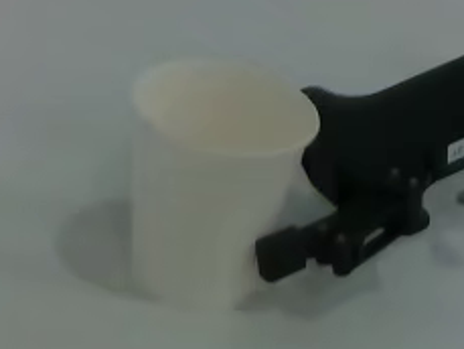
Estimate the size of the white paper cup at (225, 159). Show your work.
Real span: about 9.8 cm
Edges: (225, 61), (225, 307)
Span in the image = 307 - 61 = 246 px
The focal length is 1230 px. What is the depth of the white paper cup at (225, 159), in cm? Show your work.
Distance from the camera = focal length * real span / span in the image = 1230 * 9.8 / 246 = 49.0 cm
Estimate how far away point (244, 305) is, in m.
0.507
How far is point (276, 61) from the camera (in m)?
0.692
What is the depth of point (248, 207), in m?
0.467
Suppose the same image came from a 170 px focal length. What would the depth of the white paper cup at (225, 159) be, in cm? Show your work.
Distance from the camera = focal length * real span / span in the image = 170 * 9.8 / 246 = 6.8 cm
